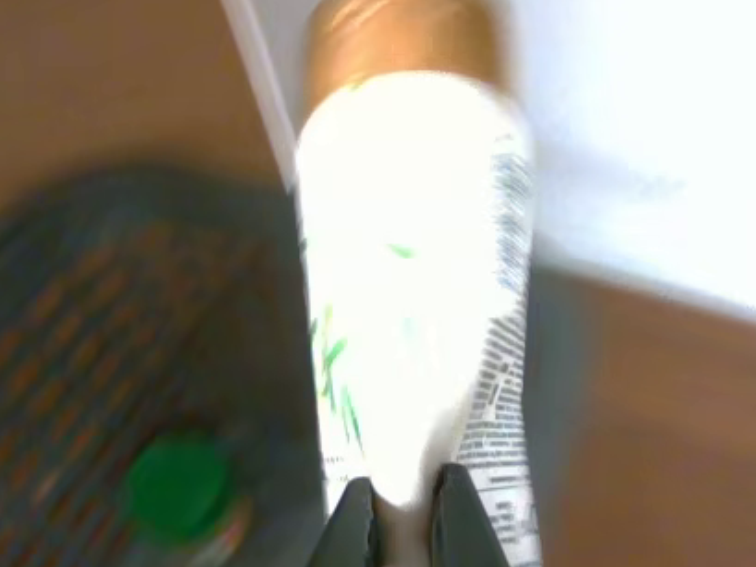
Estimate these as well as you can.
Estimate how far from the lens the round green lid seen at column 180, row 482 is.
approximately 0.388 metres

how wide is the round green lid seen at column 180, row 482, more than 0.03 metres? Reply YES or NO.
YES

